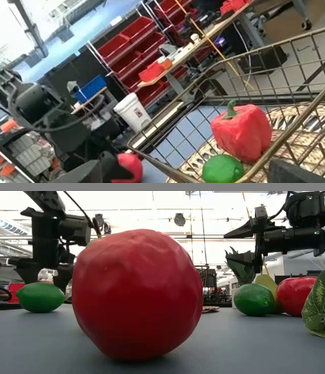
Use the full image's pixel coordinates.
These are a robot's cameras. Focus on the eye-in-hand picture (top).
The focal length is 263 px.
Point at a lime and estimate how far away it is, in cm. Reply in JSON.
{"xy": [223, 171], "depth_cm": 33.7}
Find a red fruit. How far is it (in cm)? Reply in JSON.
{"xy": [240, 132], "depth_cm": 35.5}
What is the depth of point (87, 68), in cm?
410.6
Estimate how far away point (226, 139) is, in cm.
37.2
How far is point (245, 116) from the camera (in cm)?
35.9
